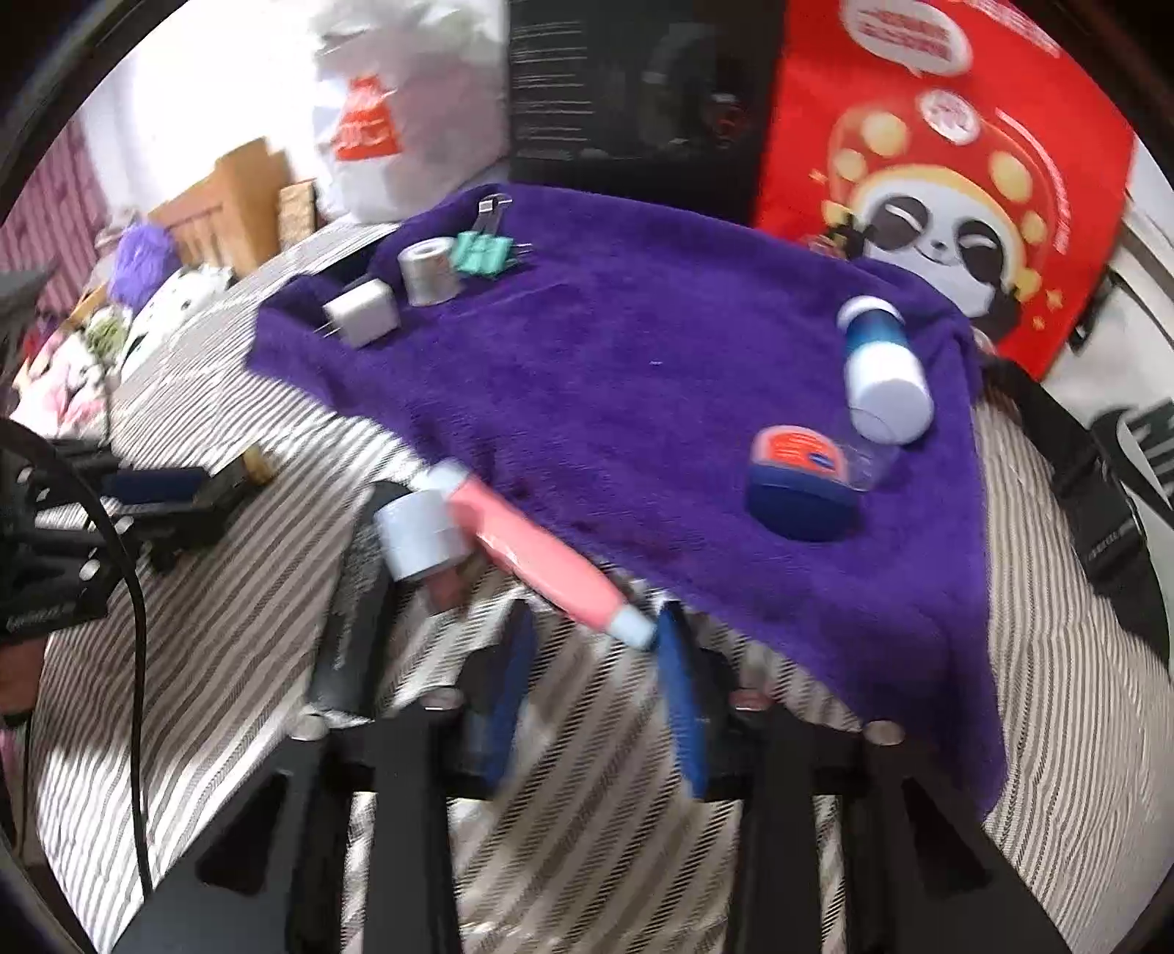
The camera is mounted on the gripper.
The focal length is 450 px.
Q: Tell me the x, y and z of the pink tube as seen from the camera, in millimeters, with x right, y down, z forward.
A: [-23, 13, 127]
